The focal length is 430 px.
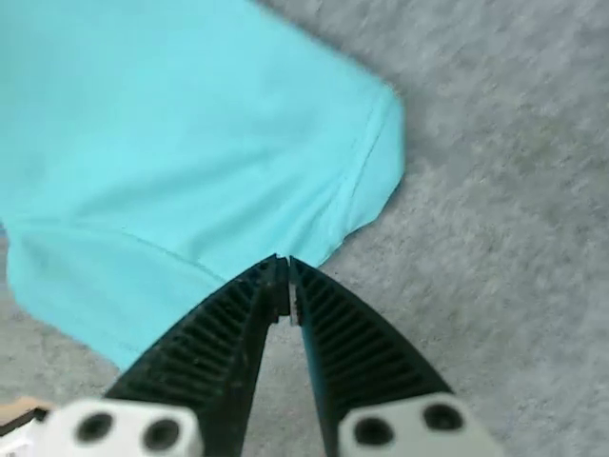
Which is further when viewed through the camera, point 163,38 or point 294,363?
point 294,363

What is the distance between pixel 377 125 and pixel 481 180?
2.43 inches

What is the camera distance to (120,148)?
8.30 inches

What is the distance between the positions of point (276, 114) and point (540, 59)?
0.12 m

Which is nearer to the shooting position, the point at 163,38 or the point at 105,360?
the point at 163,38

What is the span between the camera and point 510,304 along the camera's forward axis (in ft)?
0.81

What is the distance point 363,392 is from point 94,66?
0.612ft

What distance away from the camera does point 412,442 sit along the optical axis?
0.230 ft

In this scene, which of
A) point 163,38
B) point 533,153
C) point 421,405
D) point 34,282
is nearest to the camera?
point 421,405

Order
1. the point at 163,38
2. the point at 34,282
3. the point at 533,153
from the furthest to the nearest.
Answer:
the point at 34,282 > the point at 533,153 > the point at 163,38

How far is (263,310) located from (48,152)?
15.8cm

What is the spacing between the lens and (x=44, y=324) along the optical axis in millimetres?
249

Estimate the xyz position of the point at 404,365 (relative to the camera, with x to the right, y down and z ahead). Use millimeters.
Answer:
(22, 29, 89)

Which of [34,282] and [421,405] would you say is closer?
[421,405]

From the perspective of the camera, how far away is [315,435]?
28.5cm

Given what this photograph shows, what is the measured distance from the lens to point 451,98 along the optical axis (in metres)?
0.20

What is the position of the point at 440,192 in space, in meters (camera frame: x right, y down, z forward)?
(0.072, -0.015, 0.222)

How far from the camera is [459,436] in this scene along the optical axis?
0.07 meters

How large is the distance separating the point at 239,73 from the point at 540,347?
23.2 cm

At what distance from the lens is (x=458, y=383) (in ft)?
0.89

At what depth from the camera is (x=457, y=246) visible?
0.23 meters

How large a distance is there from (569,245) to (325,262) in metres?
0.13

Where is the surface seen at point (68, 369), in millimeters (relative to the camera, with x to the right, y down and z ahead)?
(-139, 89, 261)
